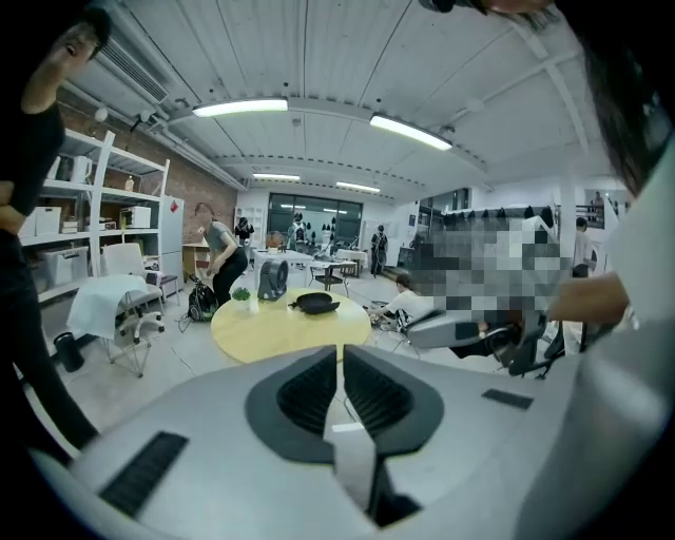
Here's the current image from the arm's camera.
<question>What's the depth to the point at x=280, y=133?</question>
<answer>Approximately 7.5ft.</answer>
<question>Depth order question: does the point at x=365, y=330 come after the point at x=434, y=166 going away from the camera? Yes or no?</question>
<answer>No.</answer>
<question>The point at x=420, y=160 — depth?</question>
<answer>Approximately 8.8ft.</answer>
<question>Estimate how far the point at x=434, y=166 lies from the point at x=273, y=176 in the physical scene.</question>
<answer>Approximately 12.3ft.</answer>
<question>Need depth of the point at x=273, y=176 from the camera.</question>
<answer>Approximately 11.7ft.</answer>
